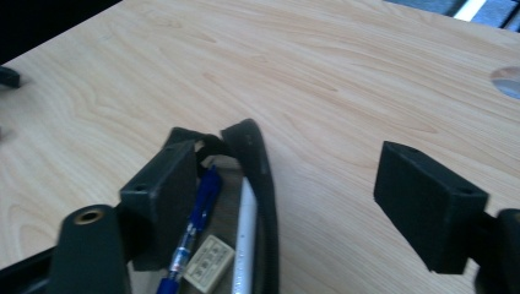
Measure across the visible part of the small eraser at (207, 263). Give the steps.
Actual size ~ 2.3 cm
Edges: (195, 255), (222, 274)
Size in pixels = sqrt((222 - 195)**2 + (274 - 255)**2) = 33 px
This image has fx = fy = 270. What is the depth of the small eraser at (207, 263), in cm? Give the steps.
Distance from the camera = focal length * actual size / size in pixels = 270 * 2.3 / 33 = 18.8 cm
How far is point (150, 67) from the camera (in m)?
0.334
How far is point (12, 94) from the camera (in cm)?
33.3
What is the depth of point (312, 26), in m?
0.349
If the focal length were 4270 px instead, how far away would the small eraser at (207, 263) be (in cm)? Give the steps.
Distance from the camera = focal length * actual size / size in pixels = 4270 * 2.3 / 33 = 297.6 cm
